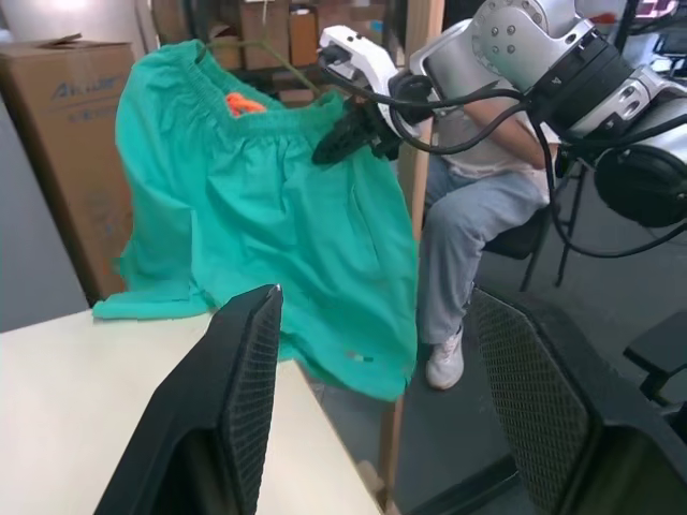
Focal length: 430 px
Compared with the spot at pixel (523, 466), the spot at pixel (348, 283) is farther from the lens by 12.4 in.
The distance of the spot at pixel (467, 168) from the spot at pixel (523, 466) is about 40.4 in.
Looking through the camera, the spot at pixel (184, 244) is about 16.8 in away.
